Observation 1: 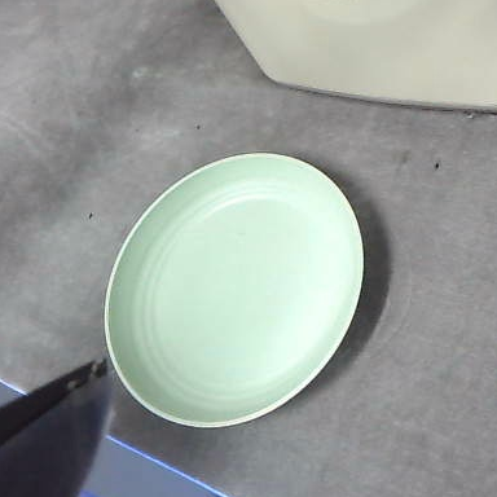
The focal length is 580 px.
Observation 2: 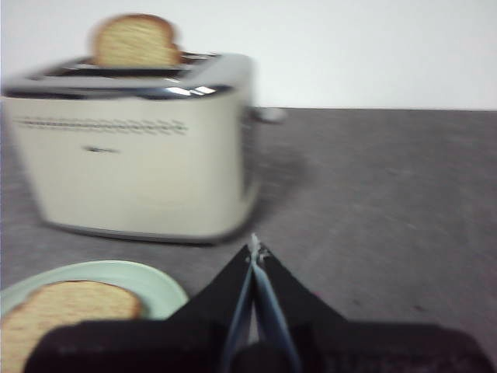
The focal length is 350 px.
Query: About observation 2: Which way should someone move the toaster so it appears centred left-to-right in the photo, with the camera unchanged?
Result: Right
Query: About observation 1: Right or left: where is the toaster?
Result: Right
